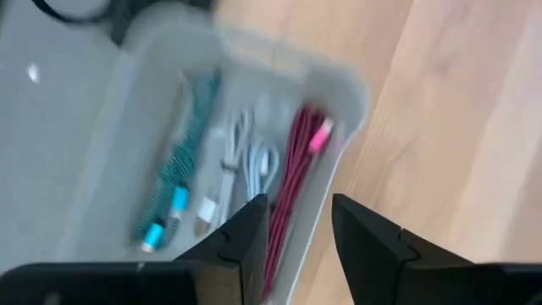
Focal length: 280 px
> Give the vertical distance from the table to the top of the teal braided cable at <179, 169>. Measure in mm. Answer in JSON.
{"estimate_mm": 18}
